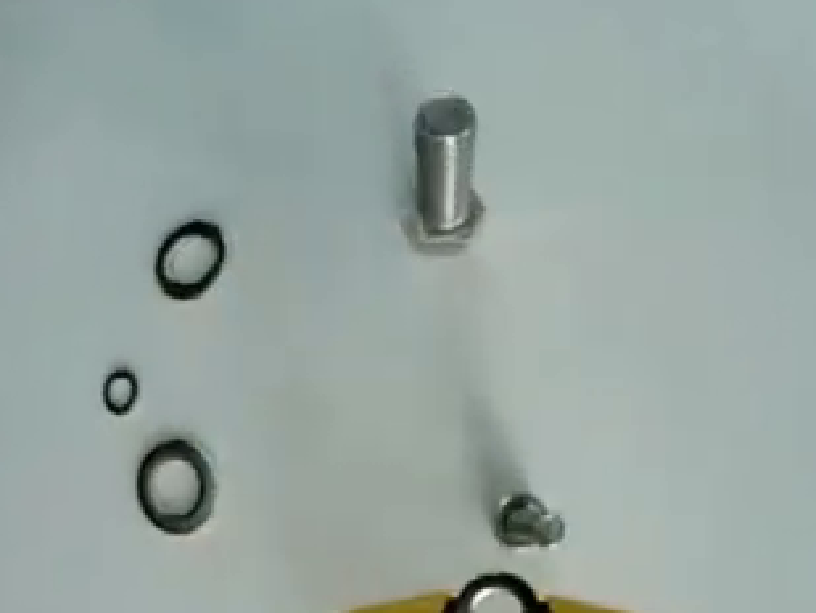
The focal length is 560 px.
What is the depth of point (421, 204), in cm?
19.6
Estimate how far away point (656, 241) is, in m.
0.222
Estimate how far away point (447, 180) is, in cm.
17.5
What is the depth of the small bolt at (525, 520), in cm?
19.8
